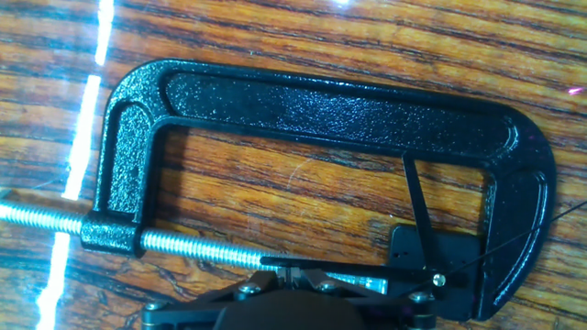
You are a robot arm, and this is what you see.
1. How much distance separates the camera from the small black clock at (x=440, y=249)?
25.9 cm
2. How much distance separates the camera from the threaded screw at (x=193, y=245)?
27.3 cm
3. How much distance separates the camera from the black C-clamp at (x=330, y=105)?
27.1 cm
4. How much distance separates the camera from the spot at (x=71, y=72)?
29.2 cm
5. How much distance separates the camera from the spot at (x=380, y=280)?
25.8 cm
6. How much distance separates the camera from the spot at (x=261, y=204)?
28.9 cm
